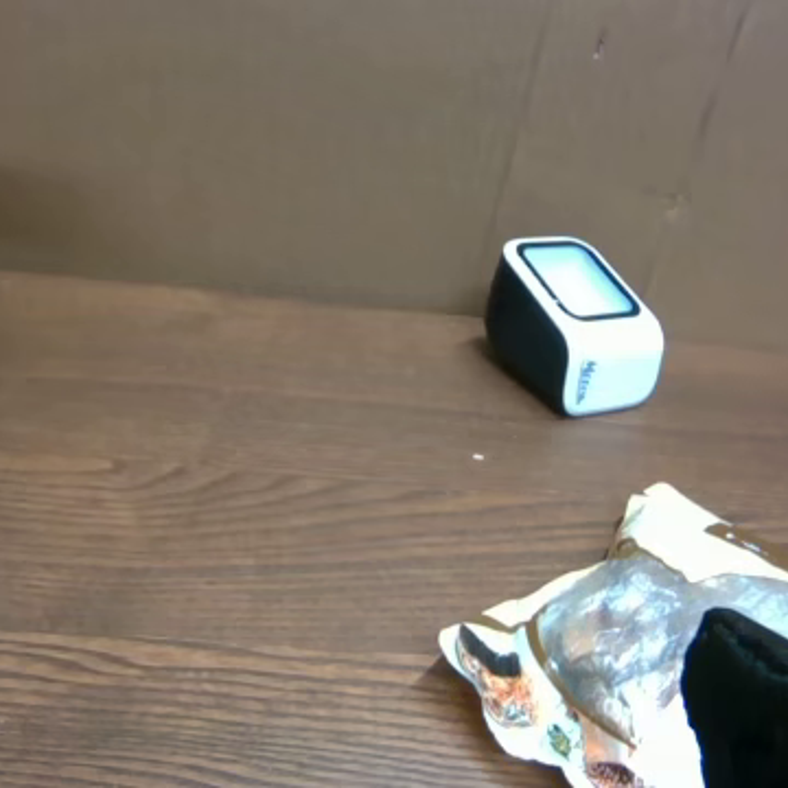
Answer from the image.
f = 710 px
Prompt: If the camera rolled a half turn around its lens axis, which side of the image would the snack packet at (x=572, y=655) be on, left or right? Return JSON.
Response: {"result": "left"}

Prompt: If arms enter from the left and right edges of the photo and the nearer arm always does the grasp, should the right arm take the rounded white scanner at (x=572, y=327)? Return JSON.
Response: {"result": "yes"}

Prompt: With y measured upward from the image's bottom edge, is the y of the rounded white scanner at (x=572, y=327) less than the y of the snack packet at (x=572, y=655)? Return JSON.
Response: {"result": "no"}

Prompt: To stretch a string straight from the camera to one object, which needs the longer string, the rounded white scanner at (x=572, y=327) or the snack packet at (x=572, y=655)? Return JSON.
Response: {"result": "the rounded white scanner"}

